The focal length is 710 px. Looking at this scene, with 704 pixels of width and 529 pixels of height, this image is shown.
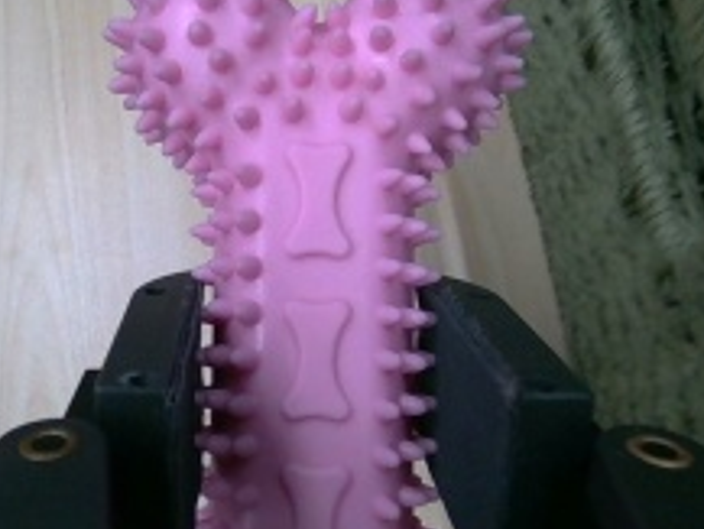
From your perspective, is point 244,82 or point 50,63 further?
point 50,63

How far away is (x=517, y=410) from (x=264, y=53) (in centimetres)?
4.8

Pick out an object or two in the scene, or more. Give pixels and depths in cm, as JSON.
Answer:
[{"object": "spiky pink rubber bone toy", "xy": [316, 374], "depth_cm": 7.8}]

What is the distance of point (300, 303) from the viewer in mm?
79

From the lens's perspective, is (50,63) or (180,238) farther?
(50,63)

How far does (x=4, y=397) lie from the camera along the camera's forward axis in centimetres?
22.7

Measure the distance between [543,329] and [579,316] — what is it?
13 millimetres

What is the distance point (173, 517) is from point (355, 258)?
34mm

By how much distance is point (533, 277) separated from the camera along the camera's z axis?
23.9cm

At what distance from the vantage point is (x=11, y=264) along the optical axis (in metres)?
0.241

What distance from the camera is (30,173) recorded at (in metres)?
0.252

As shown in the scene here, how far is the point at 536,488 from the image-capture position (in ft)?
0.239

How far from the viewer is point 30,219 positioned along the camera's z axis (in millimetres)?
246

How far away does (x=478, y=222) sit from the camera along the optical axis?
0.245 meters

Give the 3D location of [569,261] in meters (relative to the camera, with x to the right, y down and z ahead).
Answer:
(0.065, -0.001, 0.228)

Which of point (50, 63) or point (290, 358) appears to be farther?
point (50, 63)

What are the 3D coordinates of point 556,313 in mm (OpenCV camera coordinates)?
(63, 15, 234)

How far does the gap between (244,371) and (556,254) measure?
0.175 m
